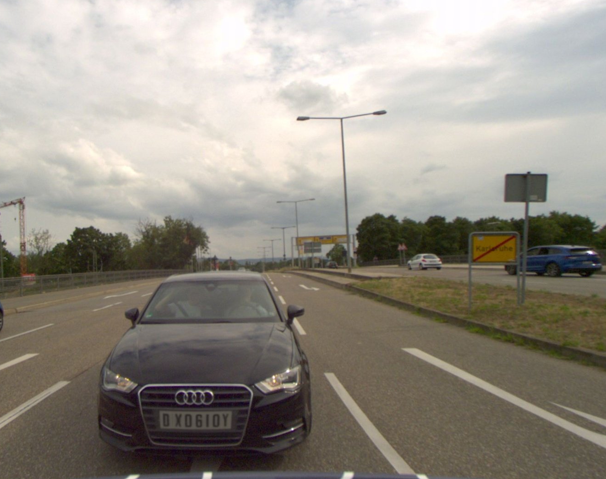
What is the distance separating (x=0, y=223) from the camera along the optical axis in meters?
32.2

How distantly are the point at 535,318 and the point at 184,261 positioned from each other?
64.3 meters

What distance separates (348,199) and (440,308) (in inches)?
678

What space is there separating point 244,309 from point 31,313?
13065 mm

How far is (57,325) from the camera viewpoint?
35.4 feet

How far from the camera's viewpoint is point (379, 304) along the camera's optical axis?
47.9 ft

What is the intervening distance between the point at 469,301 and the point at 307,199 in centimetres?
5219

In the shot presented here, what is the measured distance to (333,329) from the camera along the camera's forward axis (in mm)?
9863

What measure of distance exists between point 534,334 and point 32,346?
32.0 ft

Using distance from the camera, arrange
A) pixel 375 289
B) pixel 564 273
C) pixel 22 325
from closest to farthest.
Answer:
pixel 22 325 → pixel 375 289 → pixel 564 273

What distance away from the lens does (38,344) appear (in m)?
8.06

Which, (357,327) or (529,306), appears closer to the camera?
(357,327)

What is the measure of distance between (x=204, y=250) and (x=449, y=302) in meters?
64.5

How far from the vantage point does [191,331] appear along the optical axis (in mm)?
4813

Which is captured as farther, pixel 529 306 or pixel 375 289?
pixel 375 289

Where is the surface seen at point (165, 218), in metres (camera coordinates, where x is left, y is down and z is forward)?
(23.96, -3.73, 68.50)

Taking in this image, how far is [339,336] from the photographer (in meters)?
8.96

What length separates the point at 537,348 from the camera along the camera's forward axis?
7473mm

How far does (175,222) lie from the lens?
7055 cm

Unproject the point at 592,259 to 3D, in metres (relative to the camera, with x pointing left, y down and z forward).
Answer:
(-12.61, 1.01, 22.50)

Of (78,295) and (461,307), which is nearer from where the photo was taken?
(461,307)

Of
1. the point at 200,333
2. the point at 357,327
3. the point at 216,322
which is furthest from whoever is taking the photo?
the point at 357,327

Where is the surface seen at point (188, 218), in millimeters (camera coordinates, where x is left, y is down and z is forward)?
(19593, -3611, 67503)
